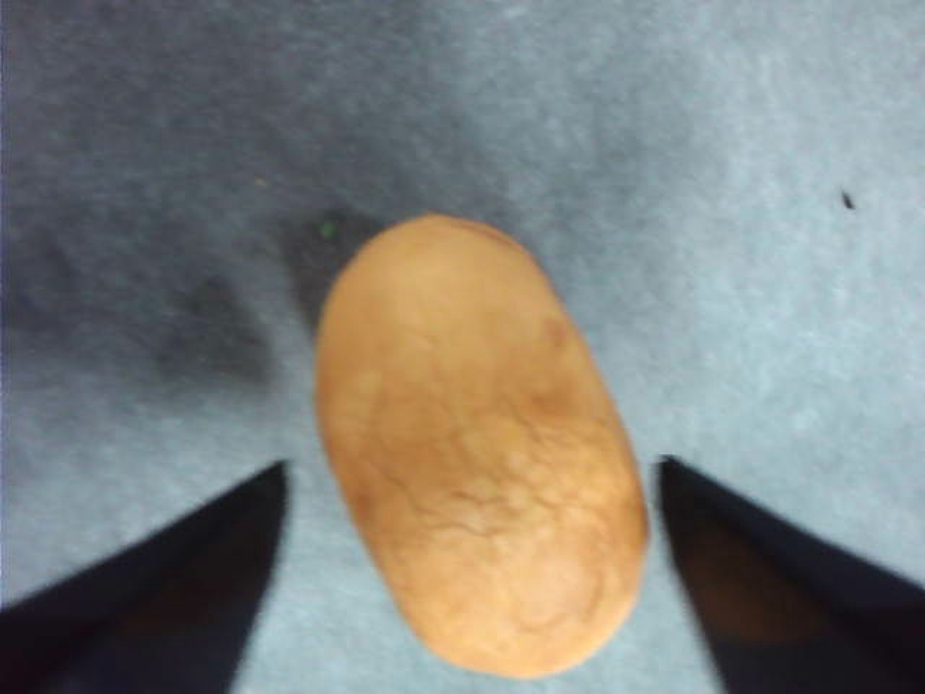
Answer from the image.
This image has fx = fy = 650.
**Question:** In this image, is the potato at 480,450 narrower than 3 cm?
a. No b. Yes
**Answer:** a

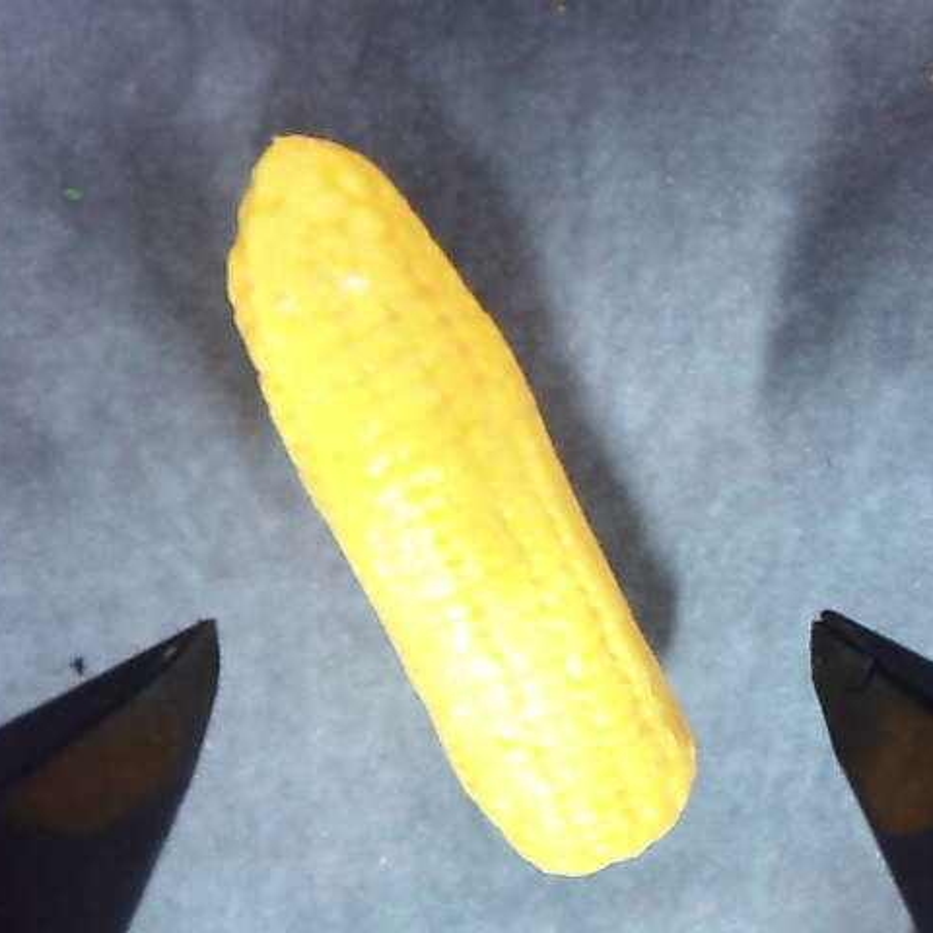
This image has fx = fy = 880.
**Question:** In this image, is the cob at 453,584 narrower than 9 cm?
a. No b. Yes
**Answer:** b

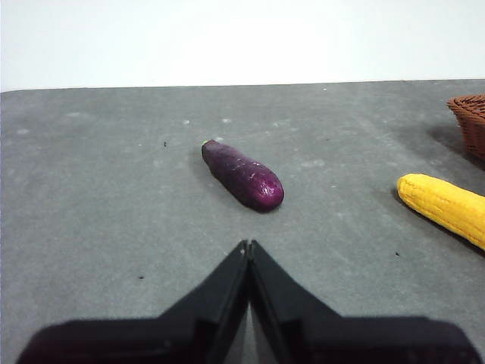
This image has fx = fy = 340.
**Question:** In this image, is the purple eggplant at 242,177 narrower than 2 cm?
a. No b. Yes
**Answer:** a

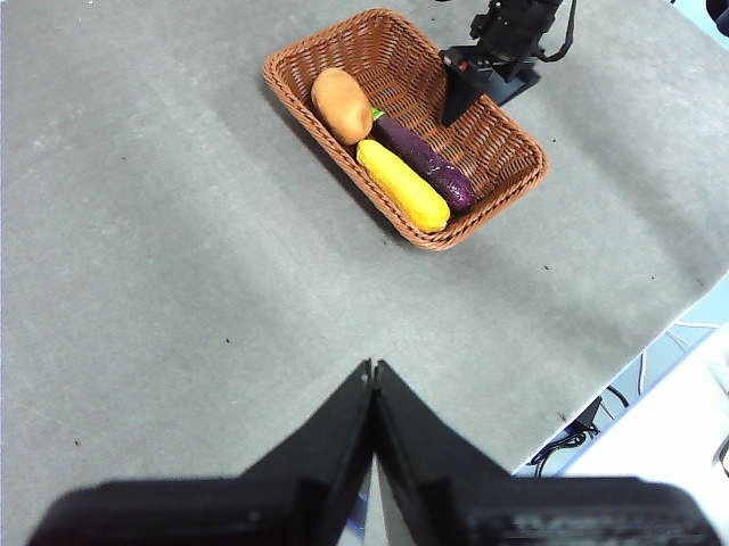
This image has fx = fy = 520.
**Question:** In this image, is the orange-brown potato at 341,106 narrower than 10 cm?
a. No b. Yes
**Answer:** b

